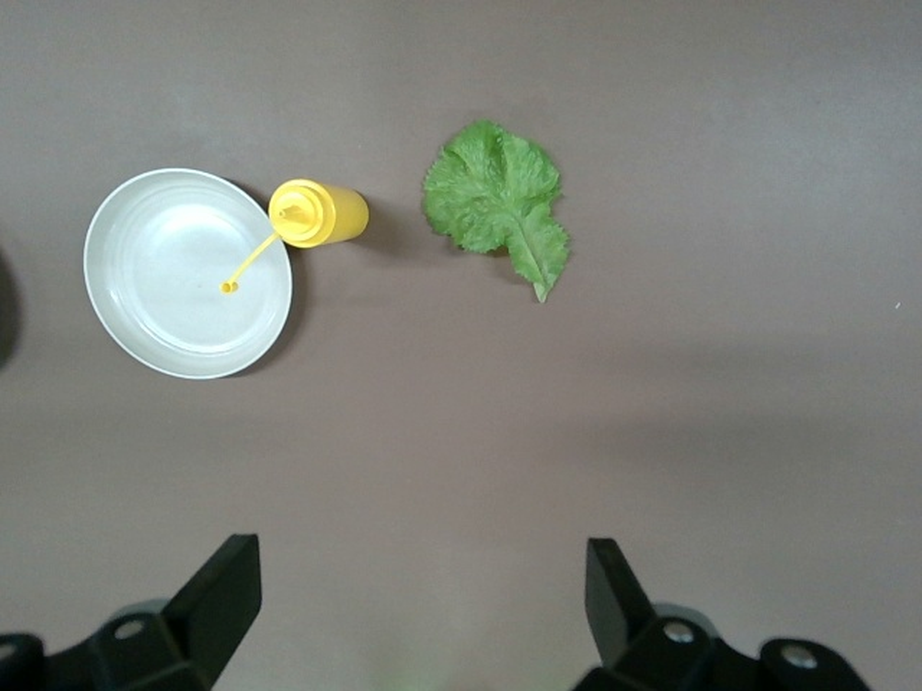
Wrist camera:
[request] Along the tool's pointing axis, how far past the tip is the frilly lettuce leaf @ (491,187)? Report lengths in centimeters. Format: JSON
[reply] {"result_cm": 37}
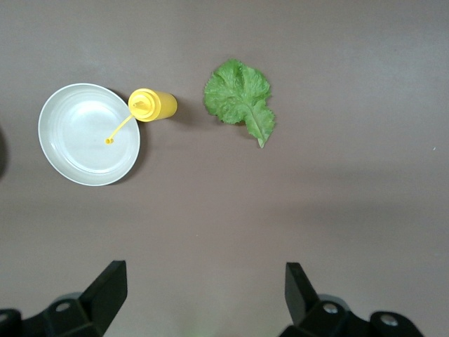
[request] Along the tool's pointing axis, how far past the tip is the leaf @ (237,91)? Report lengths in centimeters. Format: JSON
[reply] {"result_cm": 37}
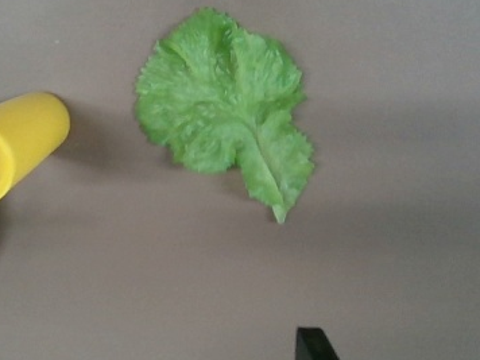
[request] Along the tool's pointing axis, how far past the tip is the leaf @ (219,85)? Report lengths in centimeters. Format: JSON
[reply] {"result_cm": 23}
